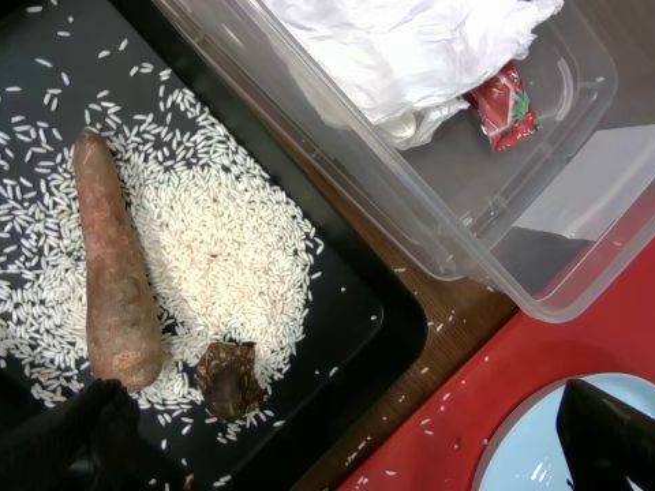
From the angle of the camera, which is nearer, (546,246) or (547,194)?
(546,246)

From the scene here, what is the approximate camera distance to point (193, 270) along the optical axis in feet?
0.797

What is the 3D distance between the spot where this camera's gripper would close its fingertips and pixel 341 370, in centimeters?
17.6

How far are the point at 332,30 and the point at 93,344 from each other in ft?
0.629

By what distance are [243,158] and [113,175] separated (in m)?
0.065

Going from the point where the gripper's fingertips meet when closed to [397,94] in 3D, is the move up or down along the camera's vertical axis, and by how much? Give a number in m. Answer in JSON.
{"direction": "up", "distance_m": 0.109}

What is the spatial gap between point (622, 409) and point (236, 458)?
0.764 feet

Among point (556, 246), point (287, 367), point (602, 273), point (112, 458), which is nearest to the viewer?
point (112, 458)

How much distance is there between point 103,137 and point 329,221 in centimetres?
12.3

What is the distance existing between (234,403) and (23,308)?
116 millimetres

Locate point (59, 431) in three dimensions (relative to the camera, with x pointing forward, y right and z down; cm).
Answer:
(7.4, -4.4, 3.1)

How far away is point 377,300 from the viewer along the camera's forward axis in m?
0.268

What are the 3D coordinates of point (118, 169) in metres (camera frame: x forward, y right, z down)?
(0.233, -0.108, -0.039)

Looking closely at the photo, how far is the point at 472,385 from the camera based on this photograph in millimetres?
286

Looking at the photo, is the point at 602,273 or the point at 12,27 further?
the point at 12,27

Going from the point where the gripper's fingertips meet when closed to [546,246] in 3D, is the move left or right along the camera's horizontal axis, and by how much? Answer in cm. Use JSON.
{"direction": "right", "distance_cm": 10.9}

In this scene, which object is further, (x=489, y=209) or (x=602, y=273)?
(x=489, y=209)

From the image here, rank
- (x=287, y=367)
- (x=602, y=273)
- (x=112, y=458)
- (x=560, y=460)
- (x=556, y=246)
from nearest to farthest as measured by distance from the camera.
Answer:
(x=112, y=458)
(x=602, y=273)
(x=556, y=246)
(x=287, y=367)
(x=560, y=460)

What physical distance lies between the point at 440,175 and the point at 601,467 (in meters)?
0.210

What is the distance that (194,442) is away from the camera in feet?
0.830

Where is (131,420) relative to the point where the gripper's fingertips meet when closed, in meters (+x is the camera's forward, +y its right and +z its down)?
(0.003, -0.046, 0.004)

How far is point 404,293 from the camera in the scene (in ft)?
0.772

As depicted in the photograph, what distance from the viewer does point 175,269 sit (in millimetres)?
241

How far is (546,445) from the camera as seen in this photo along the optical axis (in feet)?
0.981

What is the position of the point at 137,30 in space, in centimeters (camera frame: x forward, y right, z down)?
(23.0, -9.7, -11.0)

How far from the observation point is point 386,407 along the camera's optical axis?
277 mm

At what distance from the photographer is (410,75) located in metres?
0.221
